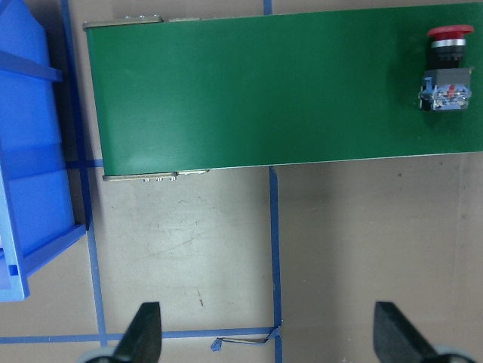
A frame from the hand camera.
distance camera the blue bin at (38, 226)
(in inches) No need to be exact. About 14 inches
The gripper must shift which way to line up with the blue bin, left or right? Left
